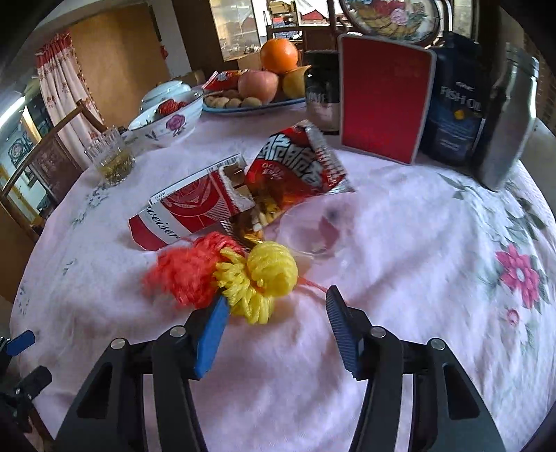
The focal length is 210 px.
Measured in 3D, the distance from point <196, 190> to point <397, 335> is 173 millimeters.
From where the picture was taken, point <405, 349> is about 64 millimeters away.
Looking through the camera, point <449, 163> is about 201 millimeters away.
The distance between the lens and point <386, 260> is 148 millimeters.
